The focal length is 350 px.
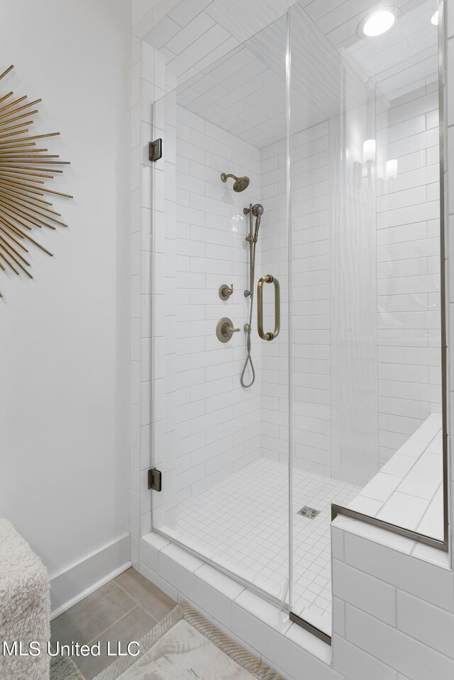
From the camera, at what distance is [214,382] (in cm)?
177

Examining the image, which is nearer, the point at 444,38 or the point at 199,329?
the point at 444,38

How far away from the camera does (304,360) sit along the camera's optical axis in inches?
46.8

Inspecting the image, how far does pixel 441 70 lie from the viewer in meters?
0.83

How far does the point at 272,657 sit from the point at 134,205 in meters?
1.81

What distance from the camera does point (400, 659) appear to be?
33.2 inches

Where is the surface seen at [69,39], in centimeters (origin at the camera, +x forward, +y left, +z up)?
(136, 62, 119)

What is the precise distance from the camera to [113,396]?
61.6 inches

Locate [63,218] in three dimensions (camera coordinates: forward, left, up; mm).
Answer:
(1364, 646, 481)

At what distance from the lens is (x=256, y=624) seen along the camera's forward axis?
114 centimetres

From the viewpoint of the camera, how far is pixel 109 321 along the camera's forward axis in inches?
60.7

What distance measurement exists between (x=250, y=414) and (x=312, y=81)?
1.33 metres

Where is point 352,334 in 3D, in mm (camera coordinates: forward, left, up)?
(1088, -395, 17)

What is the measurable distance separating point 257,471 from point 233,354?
0.56 meters

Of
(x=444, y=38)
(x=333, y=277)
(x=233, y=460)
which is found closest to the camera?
(x=444, y=38)

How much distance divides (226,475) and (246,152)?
5.15 feet

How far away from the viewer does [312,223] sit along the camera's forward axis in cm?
117

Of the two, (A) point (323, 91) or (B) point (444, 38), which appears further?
(A) point (323, 91)

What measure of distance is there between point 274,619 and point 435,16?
5.79 feet

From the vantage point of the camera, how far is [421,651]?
2.67 ft

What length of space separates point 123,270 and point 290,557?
4.40ft

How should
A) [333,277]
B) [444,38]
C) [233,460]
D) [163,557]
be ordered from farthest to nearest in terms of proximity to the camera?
[233,460] > [163,557] > [333,277] > [444,38]

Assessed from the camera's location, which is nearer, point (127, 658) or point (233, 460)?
point (127, 658)
